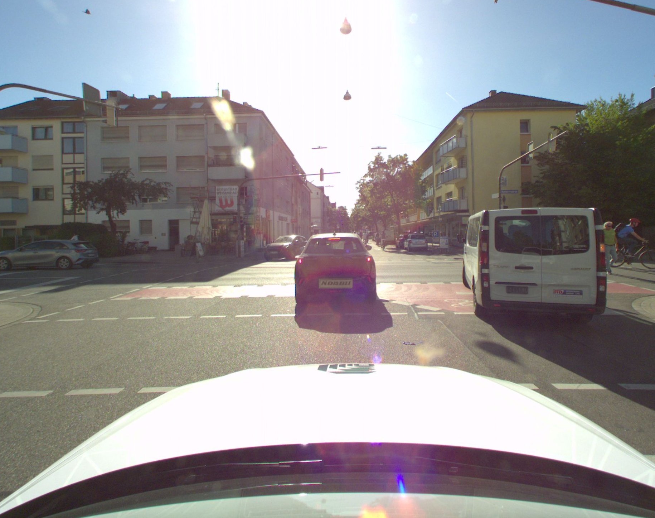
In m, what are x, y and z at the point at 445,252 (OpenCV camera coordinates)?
(8.95, -0.54, 25.79)

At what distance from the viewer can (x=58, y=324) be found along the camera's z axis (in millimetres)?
6784

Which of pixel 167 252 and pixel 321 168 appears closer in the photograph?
pixel 321 168

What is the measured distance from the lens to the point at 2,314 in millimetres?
7923

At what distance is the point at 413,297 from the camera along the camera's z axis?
8.07m

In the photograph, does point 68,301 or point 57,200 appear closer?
point 68,301

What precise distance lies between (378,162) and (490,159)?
509 inches

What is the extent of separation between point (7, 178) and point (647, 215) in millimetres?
49932

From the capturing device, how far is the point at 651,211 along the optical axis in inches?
877

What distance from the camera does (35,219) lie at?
32529 millimetres

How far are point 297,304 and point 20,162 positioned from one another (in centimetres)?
3795

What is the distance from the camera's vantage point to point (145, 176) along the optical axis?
1236 inches

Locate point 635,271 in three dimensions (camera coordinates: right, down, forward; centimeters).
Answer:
(1102, 43, 1203)

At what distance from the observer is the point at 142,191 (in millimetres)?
26048

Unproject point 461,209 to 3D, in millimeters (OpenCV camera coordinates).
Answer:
(11982, -4419, 30265)

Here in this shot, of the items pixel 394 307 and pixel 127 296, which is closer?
pixel 394 307

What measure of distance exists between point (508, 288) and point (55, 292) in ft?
40.2

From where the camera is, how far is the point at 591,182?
71.3ft

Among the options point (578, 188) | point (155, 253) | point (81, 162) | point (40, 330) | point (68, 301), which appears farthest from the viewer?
point (81, 162)

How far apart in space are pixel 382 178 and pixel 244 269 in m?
26.5

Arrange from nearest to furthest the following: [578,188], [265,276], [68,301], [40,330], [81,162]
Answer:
[40,330]
[68,301]
[265,276]
[578,188]
[81,162]

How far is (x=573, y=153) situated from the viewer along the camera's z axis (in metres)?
23.4

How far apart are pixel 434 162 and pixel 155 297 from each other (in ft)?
129
